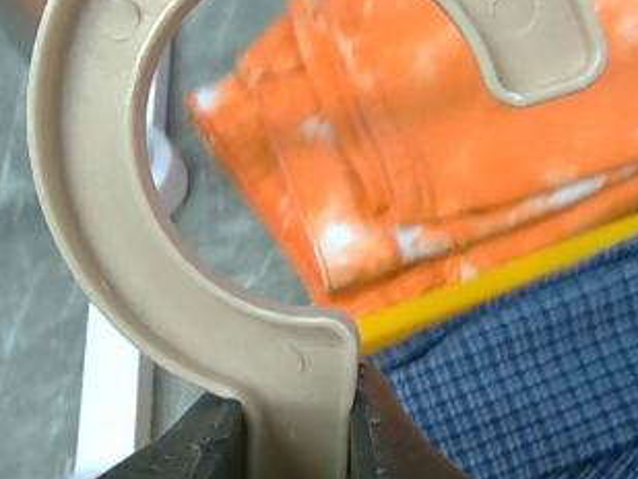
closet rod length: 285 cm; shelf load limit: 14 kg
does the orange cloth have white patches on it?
yes, several pale patches

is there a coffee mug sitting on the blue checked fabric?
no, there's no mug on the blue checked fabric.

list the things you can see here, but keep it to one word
clothes

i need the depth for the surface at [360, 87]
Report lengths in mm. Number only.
448

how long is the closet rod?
the closet rod is 285 cm long.

